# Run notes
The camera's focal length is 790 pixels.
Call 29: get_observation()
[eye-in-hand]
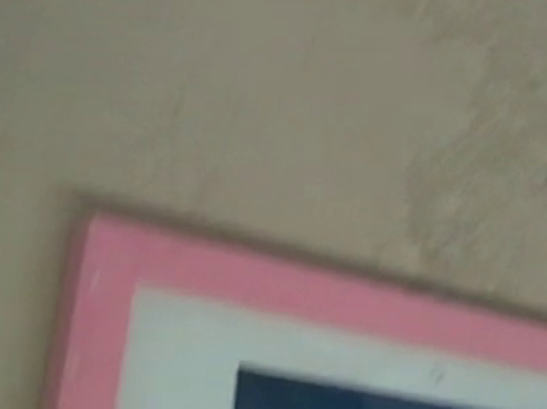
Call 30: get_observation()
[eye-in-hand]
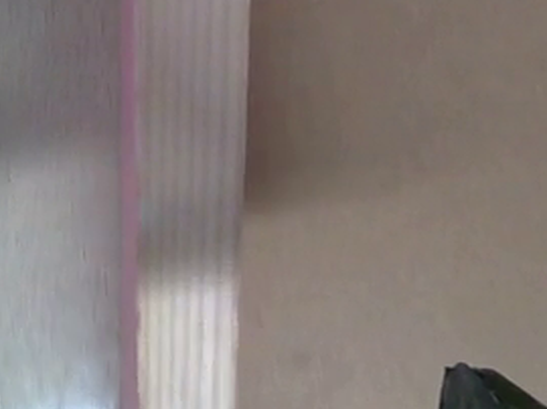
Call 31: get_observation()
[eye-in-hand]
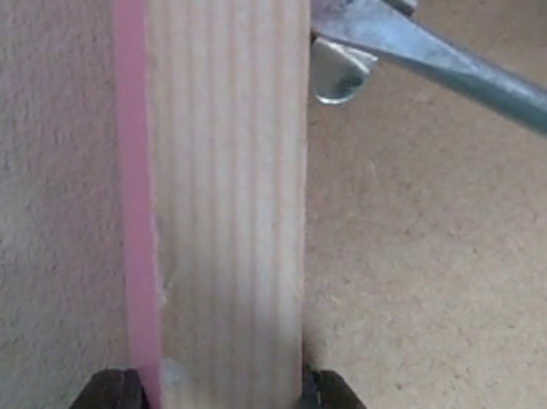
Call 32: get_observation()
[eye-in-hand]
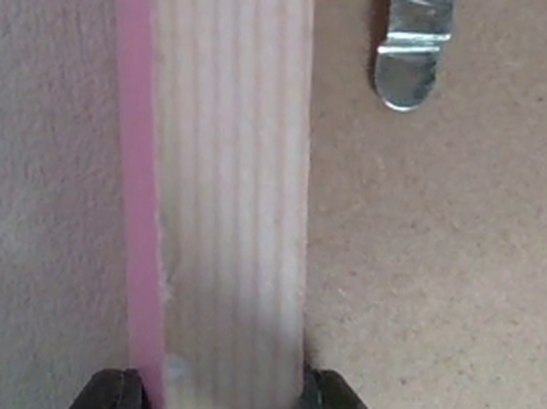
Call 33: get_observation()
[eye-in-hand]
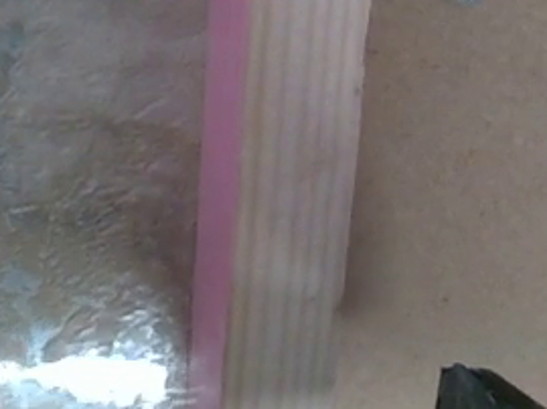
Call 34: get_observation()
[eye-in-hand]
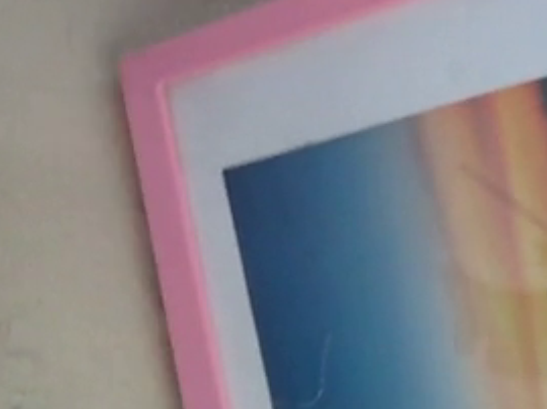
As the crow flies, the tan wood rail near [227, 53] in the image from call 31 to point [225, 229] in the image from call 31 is 1.7 centimeters.
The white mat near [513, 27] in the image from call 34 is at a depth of 31.4 centimeters.
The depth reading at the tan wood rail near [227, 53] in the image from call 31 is 6.8 centimeters.
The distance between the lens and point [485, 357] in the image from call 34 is 32.6 centimeters.
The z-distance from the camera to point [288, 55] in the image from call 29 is 35.8 centimeters.
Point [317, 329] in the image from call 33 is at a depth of 10.5 centimeters.
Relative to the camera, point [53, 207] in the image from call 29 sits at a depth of 28.4 centimeters.
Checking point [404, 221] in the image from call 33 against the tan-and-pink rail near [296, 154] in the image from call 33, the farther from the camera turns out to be point [404, 221] in the image from call 33.
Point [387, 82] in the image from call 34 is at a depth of 33.6 centimeters.
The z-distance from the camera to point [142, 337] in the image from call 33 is 11.7 centimeters.
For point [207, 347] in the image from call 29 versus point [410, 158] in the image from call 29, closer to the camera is point [207, 347] in the image from call 29.
